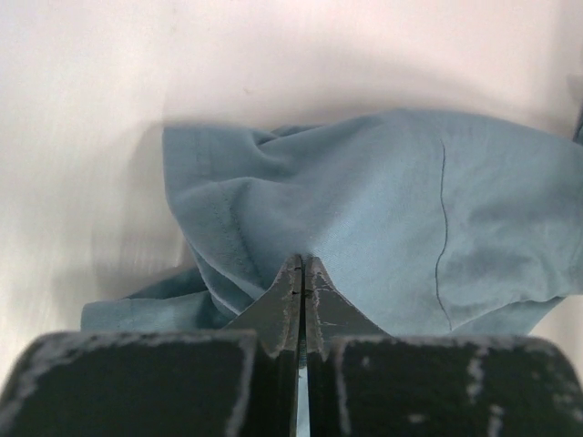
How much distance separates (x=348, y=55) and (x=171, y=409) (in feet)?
0.878

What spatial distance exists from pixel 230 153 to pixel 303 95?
66mm

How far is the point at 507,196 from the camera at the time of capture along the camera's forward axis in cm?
29.2

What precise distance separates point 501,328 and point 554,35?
267mm

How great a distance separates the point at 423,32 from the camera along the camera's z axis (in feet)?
0.938

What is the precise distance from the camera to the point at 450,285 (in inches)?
10.83

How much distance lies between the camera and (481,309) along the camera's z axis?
0.287 metres

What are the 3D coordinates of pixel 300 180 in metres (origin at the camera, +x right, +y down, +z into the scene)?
(0.005, -0.022, 0.224)

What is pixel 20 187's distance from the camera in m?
0.197

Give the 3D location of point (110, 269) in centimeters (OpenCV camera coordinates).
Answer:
(-9.7, 2.8, 21.5)

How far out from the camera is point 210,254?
0.201 m

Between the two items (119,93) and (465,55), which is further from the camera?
(465,55)

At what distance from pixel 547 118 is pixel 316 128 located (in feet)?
0.808

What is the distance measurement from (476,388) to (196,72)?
0.228m

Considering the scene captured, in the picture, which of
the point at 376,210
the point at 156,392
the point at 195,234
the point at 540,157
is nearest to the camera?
the point at 156,392

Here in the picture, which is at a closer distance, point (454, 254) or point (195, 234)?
point (195, 234)

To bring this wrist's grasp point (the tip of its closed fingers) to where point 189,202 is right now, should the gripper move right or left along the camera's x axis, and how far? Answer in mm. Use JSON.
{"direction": "left", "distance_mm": 59}

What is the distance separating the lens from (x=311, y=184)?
8.65 inches

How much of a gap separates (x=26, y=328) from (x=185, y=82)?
153mm

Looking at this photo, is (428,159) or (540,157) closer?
(428,159)

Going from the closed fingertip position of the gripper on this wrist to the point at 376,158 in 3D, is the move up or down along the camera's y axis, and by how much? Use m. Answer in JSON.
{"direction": "up", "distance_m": 0.054}

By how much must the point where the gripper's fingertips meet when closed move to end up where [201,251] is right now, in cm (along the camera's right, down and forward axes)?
(-5.1, -0.2, 5.3)

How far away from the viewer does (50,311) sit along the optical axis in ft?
0.675

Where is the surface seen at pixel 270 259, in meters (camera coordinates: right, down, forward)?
(-0.010, 0.021, 0.196)

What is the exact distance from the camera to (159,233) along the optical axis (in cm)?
22.4

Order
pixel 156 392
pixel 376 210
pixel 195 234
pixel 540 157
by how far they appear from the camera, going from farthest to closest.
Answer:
pixel 540 157 → pixel 376 210 → pixel 195 234 → pixel 156 392

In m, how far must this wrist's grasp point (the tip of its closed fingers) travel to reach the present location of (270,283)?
0.049
